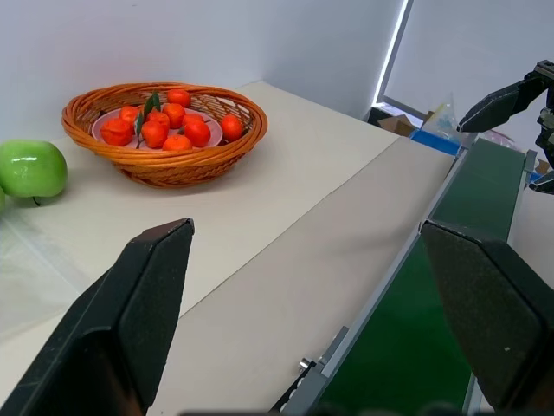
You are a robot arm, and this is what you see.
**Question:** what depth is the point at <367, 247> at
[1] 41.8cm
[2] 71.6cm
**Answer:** 1

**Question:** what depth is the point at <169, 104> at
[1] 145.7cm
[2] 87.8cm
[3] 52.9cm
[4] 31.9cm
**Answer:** 3

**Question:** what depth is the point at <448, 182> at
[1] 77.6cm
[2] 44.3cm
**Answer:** 2

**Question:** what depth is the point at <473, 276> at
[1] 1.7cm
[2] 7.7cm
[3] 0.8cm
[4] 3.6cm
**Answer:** 2

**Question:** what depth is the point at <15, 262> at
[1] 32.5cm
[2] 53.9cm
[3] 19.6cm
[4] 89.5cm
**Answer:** 1

